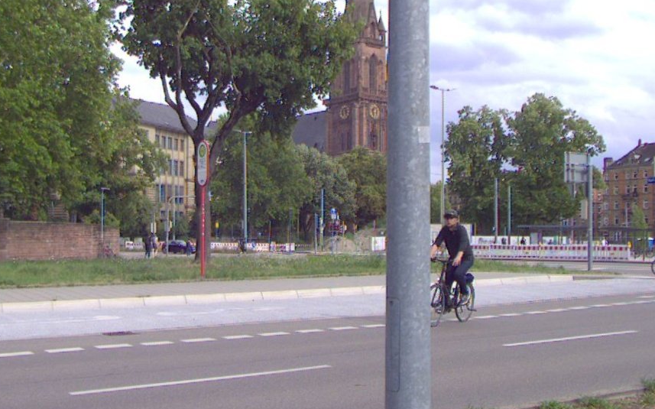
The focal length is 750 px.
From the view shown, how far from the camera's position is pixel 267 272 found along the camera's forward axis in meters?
21.0

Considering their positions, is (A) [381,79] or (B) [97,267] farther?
(B) [97,267]

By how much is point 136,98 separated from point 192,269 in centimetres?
5372

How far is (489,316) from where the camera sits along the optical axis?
1366 centimetres

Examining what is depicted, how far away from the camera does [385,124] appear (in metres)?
3.40

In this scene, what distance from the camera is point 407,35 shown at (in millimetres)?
3436

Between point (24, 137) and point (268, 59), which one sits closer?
point (268, 59)

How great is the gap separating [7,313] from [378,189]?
37.2 ft

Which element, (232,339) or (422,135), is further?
(232,339)

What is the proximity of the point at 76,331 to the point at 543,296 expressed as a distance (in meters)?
10.9

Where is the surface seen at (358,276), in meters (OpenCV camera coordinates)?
(0.76, 1.84, 20.41)

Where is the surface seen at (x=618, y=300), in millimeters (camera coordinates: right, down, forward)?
(5807, 1880, 16287)

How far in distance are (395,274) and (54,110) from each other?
3647cm

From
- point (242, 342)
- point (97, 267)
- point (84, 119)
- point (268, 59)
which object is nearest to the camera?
point (242, 342)

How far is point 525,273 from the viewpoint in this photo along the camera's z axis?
2301 centimetres

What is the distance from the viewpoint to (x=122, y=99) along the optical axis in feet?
224

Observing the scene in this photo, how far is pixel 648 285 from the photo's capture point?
20321 millimetres

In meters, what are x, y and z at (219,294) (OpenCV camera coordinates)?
(-2.43, 1.95, 16.71)

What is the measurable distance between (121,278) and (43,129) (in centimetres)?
1943

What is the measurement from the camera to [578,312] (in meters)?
14.3

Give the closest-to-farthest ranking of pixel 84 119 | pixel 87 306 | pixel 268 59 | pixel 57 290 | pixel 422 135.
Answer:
1. pixel 422 135
2. pixel 87 306
3. pixel 57 290
4. pixel 268 59
5. pixel 84 119

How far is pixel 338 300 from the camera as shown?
1652 cm

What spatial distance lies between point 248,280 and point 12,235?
85.9 ft
